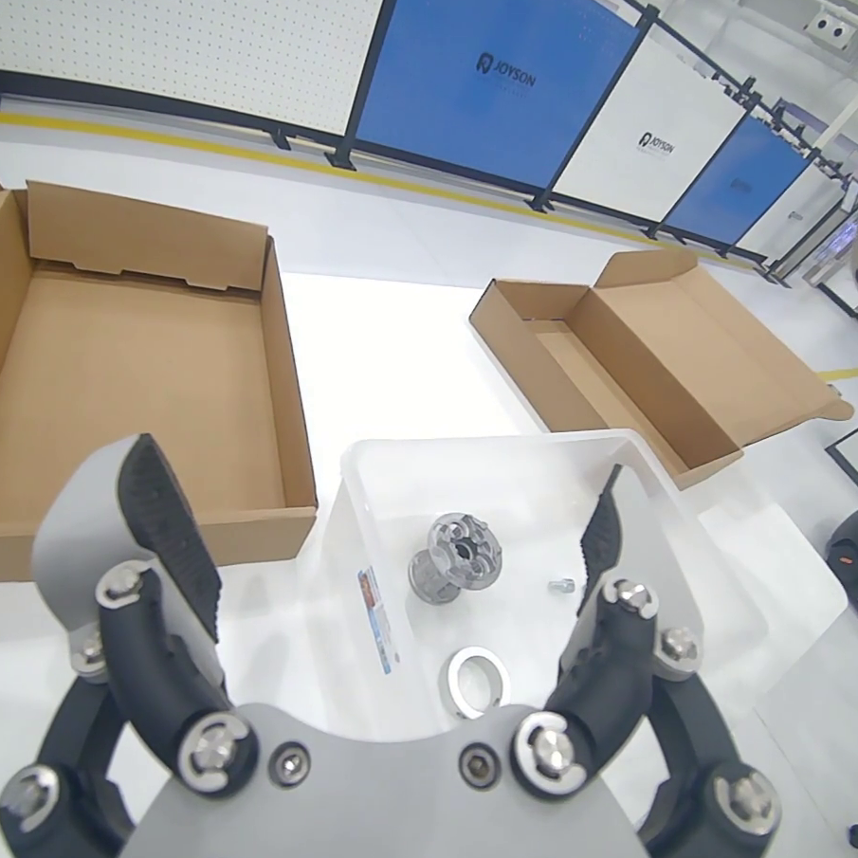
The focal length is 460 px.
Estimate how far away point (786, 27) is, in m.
2.46
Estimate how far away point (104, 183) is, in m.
1.44
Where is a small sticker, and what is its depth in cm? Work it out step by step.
Position in the image: (376, 614)
Opposite edges: (362, 569), (392, 668)
Size in pixels = sqrt((392 - 362)^2 + (668 - 569)^2) = 103 px
Physical size: about 5.8 cm
Depth = focal length * physical size / size in pixels = 460 * 5.8 / 103 = 25.9 cm
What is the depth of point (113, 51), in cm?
149.1
